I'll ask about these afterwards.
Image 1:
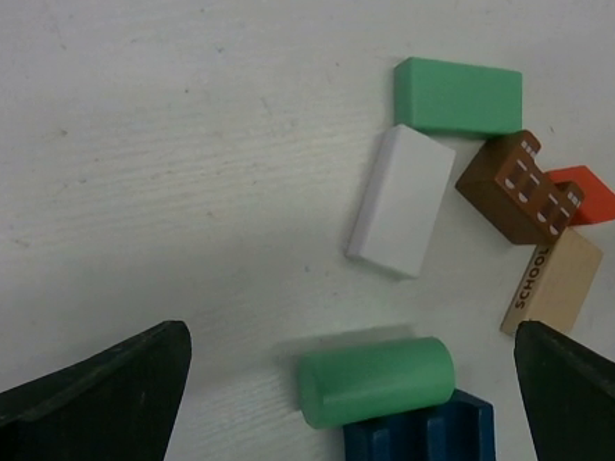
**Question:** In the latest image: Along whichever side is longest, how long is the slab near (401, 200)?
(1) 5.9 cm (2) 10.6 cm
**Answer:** 1

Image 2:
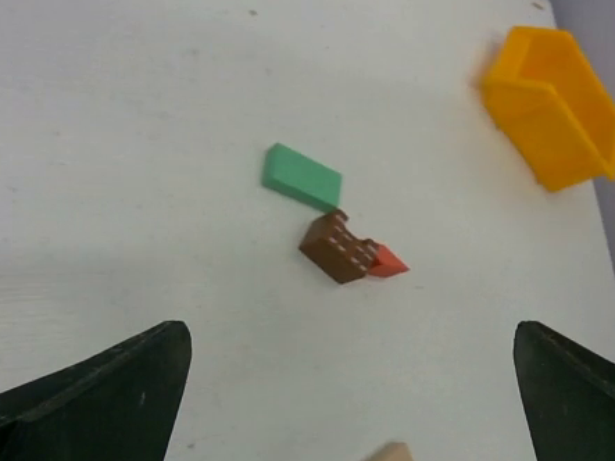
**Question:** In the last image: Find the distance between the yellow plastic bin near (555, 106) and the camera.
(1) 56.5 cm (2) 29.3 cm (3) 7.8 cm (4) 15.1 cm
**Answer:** 1

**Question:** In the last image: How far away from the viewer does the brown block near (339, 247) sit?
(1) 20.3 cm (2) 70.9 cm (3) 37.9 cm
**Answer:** 3

